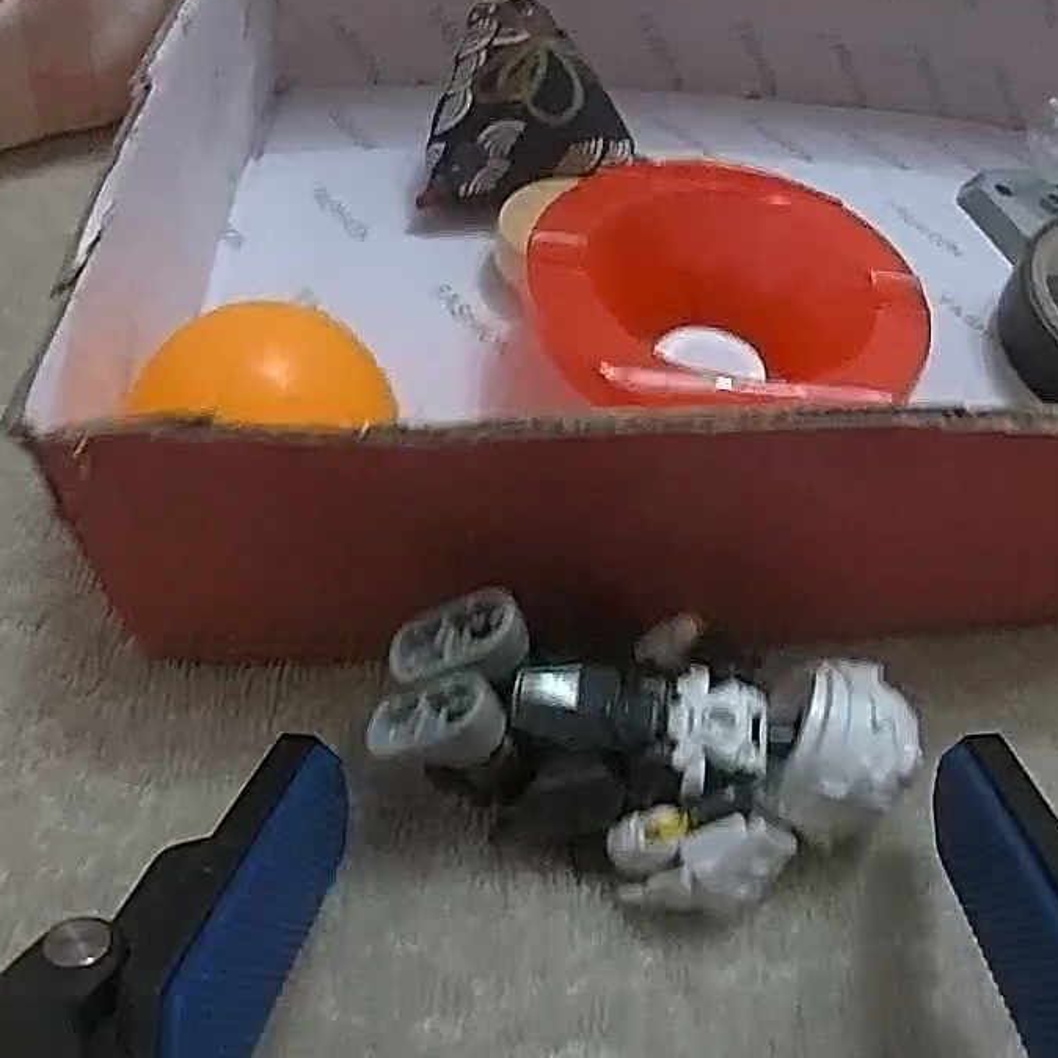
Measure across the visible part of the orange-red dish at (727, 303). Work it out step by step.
Physical span ≈ 6.9 cm
Opposite edges: (512, 284), (919, 284)
Apparent span = 919 - 512 = 407 px
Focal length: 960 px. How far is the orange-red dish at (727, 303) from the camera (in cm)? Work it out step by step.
Depth = focal length × physical span / apparent span = 960 × 6.9 / 407 = 16.3 cm
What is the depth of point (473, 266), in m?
0.184
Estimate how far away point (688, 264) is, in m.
0.174
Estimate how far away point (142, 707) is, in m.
0.120
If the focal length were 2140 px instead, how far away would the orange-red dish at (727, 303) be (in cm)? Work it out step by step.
Depth = focal length × physical span / apparent span = 2140 × 6.9 / 407 = 36.3 cm
